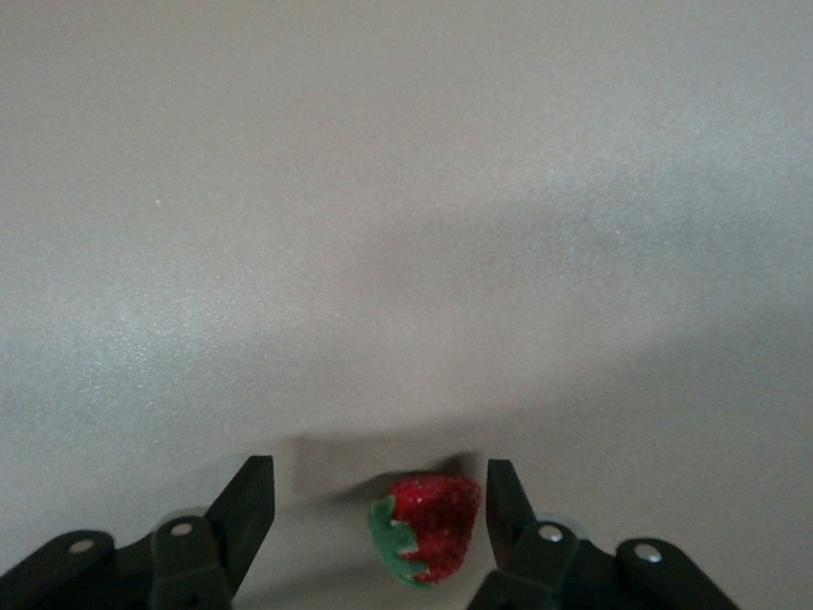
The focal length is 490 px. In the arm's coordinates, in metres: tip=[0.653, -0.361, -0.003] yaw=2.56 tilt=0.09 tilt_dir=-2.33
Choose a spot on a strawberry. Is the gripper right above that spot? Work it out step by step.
Strawberry: at (422, 526)
Spot straight below the gripper: (379, 496)
Gap right in the image: about 0.014 m
Gap up in the image: about -0.001 m
Image right, in the arm's axes = (cos(yaw), sin(yaw)) = (cos(2.56), sin(2.56)) = (-0.836, 0.549)
Image up, in the arm's axes = (-sin(yaw), cos(yaw)) = (-0.549, -0.836)
Move = gap right * image right + gap up * image up = 0.014 * (-0.836, 0.549) + (-0.001) * (-0.549, -0.836) = (-0.011, 0.009) m
Goal = tip + move = (0.653, -0.361) + (-0.011, 0.009) = (0.642, -0.352) m
Distance to move = sqrt((-0.011)^2 + 0.009^2) = 0.014 m
Lined up (within 0.02 m)? 0.014 < 0.02, so yes
